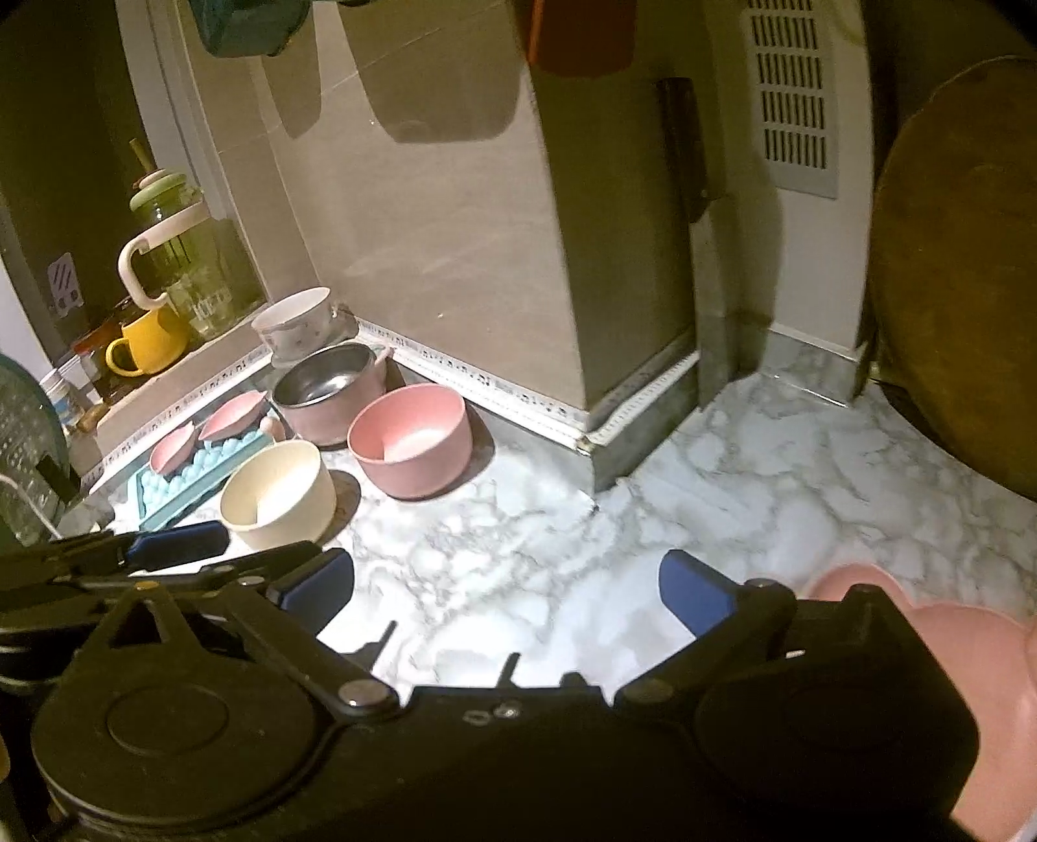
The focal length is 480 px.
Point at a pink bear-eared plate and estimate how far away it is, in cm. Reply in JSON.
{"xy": [243, 410], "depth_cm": 54.1}
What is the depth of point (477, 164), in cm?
27.4
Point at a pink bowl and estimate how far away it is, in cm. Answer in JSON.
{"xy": [412, 463], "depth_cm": 38.9}
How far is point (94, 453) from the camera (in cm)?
47.8
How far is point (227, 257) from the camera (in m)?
0.577
